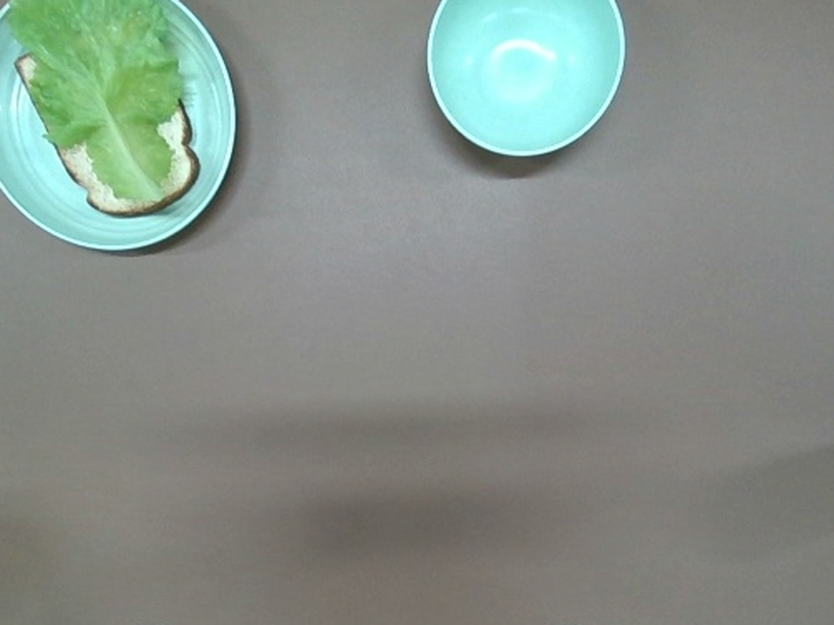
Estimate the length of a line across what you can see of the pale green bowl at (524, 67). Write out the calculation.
Actual size: about 13.2 cm
Edges: (430, 74), (620, 74)
Apparent size = 620 - 430 = 190 px
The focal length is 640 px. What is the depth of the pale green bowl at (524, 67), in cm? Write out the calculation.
Distance = focal length * actual size / apparent size = 640 * 13.2 / 190 = 44.5 cm
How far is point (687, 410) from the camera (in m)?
0.535
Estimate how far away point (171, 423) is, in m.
0.547
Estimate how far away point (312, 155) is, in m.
0.504
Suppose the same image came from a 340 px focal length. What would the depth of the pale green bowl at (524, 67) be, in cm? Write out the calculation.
Distance = focal length * actual size / apparent size = 340 * 13.2 / 190 = 23.6 cm
